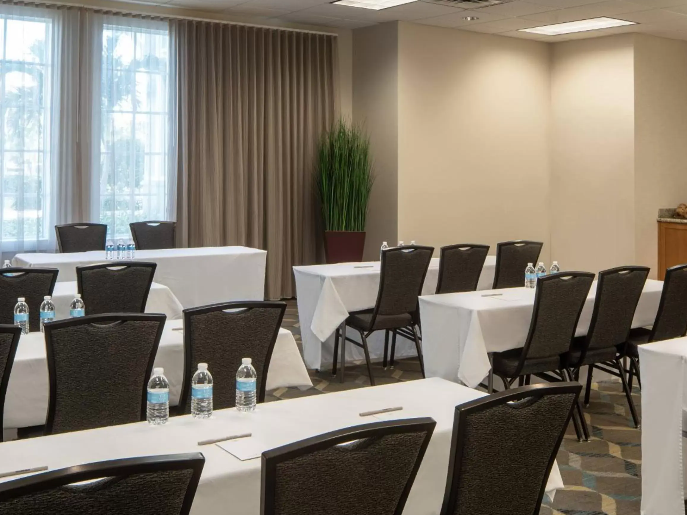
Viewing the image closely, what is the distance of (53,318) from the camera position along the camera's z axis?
14.4 ft

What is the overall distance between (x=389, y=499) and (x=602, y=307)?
3.12 m

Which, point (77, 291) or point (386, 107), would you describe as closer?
point (77, 291)

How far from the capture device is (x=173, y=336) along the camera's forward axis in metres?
4.05

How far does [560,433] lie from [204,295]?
503 centimetres

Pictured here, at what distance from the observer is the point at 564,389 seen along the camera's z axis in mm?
2246

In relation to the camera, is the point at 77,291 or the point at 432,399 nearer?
the point at 432,399

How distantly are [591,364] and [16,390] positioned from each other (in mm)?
3208

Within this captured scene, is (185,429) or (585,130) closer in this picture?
(185,429)

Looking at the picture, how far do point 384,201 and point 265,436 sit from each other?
735cm

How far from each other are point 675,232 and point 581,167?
1382mm

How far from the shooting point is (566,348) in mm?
4849

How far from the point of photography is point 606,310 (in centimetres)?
488

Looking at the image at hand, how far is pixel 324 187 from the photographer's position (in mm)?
9622

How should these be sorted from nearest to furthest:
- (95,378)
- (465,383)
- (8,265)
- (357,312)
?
(95,378), (465,383), (357,312), (8,265)

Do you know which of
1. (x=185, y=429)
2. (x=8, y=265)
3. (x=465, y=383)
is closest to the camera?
(x=185, y=429)

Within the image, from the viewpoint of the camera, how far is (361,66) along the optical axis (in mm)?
9962

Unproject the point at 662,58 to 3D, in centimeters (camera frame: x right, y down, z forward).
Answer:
(383, -239, 1014)

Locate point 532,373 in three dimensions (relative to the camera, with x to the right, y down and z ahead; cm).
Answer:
(106, 65, 473)

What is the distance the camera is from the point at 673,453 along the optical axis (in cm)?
353

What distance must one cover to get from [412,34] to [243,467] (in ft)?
25.9

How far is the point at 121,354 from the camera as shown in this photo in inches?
130

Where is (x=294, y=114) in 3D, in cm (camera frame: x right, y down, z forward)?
(-55, -161, 954)
